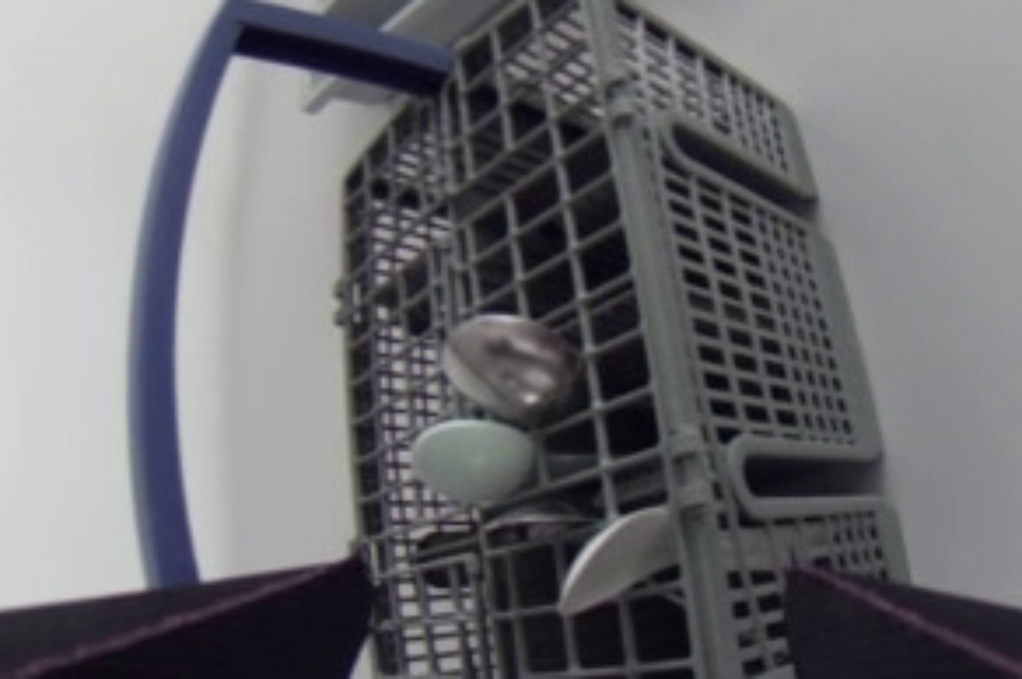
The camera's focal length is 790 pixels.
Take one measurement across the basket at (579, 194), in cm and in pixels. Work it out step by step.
Actual size: about 18.0 cm
Edges: (350, 387), (850, 326)
Apparent size = sqrt((850 - 350)^2 + (387 - 326)^2) = 504 px
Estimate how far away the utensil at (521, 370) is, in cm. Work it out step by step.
Actual size: about 3.4 cm
Edges: (442, 350), (575, 384)
Apparent size = sqrt((575 - 442)^2 + (384 - 350)^2) = 137 px
Depth = focal length * actual size / apparent size = 790 * 3.4 / 137 = 19.6 cm
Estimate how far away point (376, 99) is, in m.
0.528
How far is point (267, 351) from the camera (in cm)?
65.5
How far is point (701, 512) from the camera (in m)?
0.174
